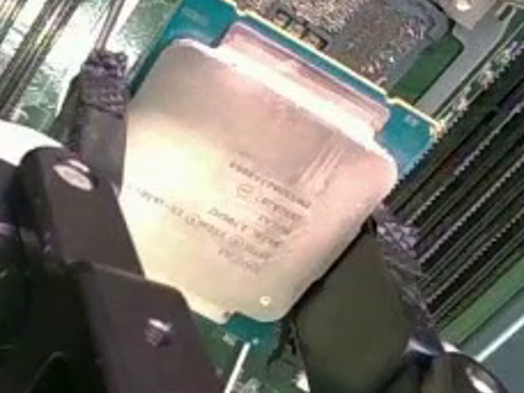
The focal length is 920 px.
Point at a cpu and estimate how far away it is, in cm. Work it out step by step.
Position in the image: (283, 203)
Opposite edges: (131, 96), (351, 239)
Apparent size = √((351 − 131)² + (239 − 96)²) = 262 px
True size ≈ 4.3 cm
Depth = focal length × true size / apparent size = 920 × 4.3 / 262 = 15.1 cm
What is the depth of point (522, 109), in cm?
20.9
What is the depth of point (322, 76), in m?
0.14
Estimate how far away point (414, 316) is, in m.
0.13
